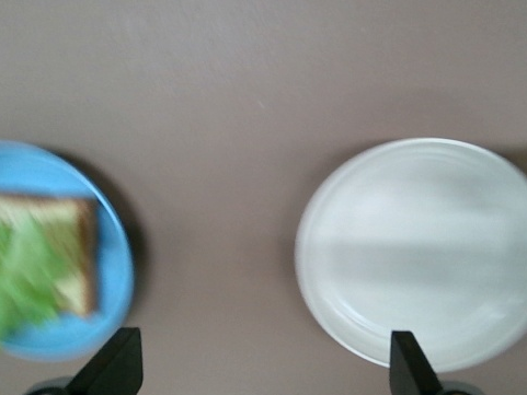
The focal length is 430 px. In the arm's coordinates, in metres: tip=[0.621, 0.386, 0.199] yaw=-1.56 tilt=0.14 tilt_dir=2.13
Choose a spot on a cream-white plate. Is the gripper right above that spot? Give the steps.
Cream-white plate: pixel (428, 250)
Spot straight below the gripper: (308, 219)
Error right in the image ≈ 0.098 m
Error up in the image ≈ -0.029 m
Image right, in the arm's axes = (cos(yaw), sin(yaw)) = (cos(-1.56), sin(-1.56)) = (0.011, -1.000)
Image up, in the arm's axes = (-sin(yaw), cos(yaw)) = (1.000, 0.011)
Move = error right × image right + error up × image up = 0.098 × (0.011, -1.000) + (-0.029) × (1.000, 0.011) = (-0.028, -0.098) m
Goal = tip + move = (0.621, 0.386) + (-0.028, -0.098) = (0.593, 0.288) m
Distance to move = √((-0.028)² + (-0.098)²) = 0.102 m
Lined up (within 0.02 m)? 0.102 ≥ 0.02, so no
